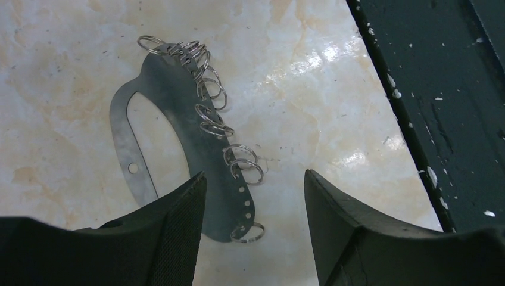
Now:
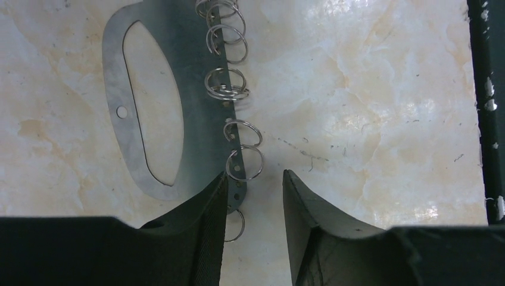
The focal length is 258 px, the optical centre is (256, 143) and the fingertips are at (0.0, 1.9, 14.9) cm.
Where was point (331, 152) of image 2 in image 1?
[281, 153]
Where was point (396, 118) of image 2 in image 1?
[328, 116]
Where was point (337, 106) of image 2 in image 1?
[279, 114]
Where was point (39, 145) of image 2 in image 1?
[29, 189]
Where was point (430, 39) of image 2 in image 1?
[337, 53]
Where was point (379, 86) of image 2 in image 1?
[308, 93]
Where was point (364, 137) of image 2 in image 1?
[305, 135]
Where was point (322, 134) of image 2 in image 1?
[271, 139]
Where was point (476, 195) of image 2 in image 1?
[409, 170]
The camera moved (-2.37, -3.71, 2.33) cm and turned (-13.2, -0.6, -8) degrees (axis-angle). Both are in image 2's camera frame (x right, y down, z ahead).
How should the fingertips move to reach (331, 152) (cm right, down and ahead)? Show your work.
Same point in image 1: (281, 153)
Lens distortion: small
Without the rotation = (281, 153) rotated by (13.2, 0.6, 8) degrees = (287, 97)
Disparity in y = 97 - 152 = -55 px
Pixels from centre = 97 - 143 = -46 px
Depth = (focal length · move down - pixels from centre · move ahead) / disparity = (258 · (-3.71) - (-46) · 2.33) / (-55) = (-957.18 - (-107.18)) / (-55) = -850 / (-55) = 15.5 cm
Right of the camera = (x - centre x) · depth / focal length = (331 - 256) · 15.5 / 258 = 4.5 cm
Down from the camera = (y - centre y) · depth / focal length = (152 - 143) · 15.5 / 258 = 0.5 cm
From the fingertips = (right, down, depth) - fingertips = (4.5, 0.5, 15.5) - (0.0, 1.9, 14.9) = (4.5, -1.4, 0.6) cm
Would the fingertips close on that exact spot? maybe
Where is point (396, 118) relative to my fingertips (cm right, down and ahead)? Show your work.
Same point in image 1: (328, 116)
Lens distortion: small
Without the rotation = (328, 116) rotated by (13.2, 0.6, 8) degrees = (342, 65)
Disparity in x = 342 - 396 = -54 px
Pixels from centre = 342 - 256 = 86 px
Depth = (focal length · move right - pixels from centre · move ahead) / disparity = (258 · (-2.37) - 86 · 2.33) / (-54) = (-611.46 - 200.38) / (-54) = -811.84 / (-54) = 15.0 cm
Right of the camera = (x - centre x) · depth / focal length = (396 - 256) · 15.0 / 258 = 8.1 cm
Down from the camera = (y - centre y) · depth / focal length = (118 - 143) · 15.0 / 258 = -1.5 cm
From the fingertips = (right, down, depth) - fingertips = (8.1, -1.5, 15.0) - (0.0, 1.9, 14.9) = (8.1, -3.4, 0.1) cm
Would the fingertips close on that exact spot? no
